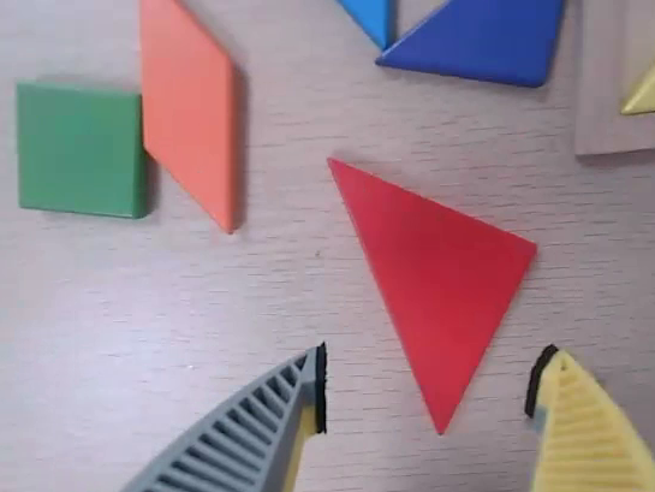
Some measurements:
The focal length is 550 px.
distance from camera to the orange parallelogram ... 15.6 cm
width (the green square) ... 3.5 cm
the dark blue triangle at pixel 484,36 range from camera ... 14.8 cm
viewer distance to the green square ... 15.7 cm
